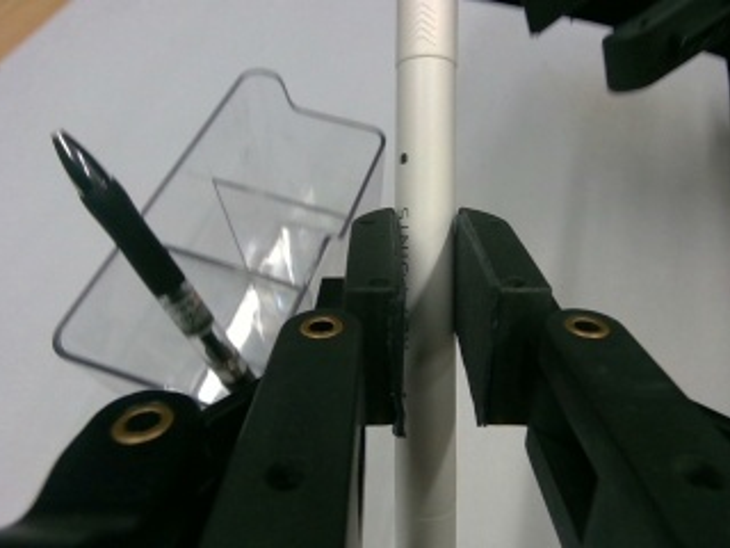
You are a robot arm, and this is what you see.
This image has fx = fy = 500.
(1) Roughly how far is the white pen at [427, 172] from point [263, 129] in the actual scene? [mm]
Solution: Roughly 151mm.
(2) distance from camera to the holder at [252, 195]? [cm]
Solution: 23.8cm, roughly.
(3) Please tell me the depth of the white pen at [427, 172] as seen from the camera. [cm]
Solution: 9.0cm or so.
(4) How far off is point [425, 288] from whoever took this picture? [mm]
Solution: Estimated at 94mm.
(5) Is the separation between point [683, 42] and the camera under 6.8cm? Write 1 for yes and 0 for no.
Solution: 0
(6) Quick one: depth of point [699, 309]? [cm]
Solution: 25.7cm or so.
